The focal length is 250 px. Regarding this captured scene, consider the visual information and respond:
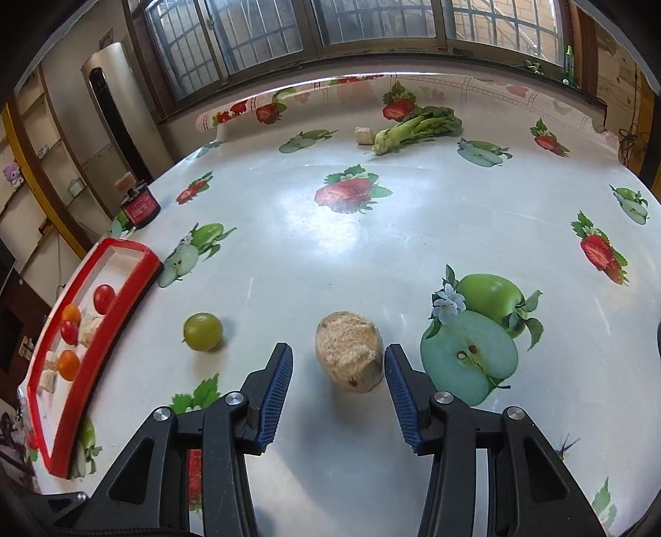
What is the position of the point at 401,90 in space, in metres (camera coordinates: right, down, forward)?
(0.111, -0.333, 0.332)

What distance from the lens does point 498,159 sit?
0.243 meters

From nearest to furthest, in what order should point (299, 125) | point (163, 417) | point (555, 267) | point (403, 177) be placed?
point (163, 417), point (555, 267), point (403, 177), point (299, 125)

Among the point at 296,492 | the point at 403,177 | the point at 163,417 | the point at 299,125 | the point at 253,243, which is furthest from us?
the point at 299,125

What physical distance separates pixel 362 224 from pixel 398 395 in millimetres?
145

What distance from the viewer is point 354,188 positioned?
23.9 cm

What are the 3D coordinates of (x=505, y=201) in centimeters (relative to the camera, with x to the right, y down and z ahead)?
(15.9, -7.9, 19.4)

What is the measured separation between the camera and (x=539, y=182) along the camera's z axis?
0.674 ft

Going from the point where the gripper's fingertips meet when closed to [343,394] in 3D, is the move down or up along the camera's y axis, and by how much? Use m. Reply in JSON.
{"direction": "down", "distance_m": 0.022}

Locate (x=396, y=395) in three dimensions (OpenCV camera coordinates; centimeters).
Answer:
(2.4, 4.5, 9.5)

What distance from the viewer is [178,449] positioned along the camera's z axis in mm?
58

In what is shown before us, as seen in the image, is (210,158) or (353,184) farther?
(210,158)

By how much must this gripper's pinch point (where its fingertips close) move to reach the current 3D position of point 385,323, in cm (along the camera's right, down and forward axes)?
(2.7, -1.3, 1.8)

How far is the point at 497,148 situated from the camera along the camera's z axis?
0.262m

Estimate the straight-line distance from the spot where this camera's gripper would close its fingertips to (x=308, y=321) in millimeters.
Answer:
37

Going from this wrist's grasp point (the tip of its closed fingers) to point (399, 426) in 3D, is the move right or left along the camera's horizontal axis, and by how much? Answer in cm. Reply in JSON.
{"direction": "right", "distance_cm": 3.0}

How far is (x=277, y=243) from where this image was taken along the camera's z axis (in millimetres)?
209

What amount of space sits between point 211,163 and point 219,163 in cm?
3.9

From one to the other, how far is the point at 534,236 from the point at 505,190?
0.067 meters

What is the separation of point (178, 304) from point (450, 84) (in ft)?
1.594

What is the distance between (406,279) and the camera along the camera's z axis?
16.3 cm

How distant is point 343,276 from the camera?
0.174m

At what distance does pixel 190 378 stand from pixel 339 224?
0.166m

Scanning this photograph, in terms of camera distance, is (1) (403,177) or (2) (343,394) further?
(1) (403,177)

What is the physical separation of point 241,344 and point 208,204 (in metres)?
0.221

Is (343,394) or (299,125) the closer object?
(343,394)

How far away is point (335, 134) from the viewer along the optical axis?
0.352 m
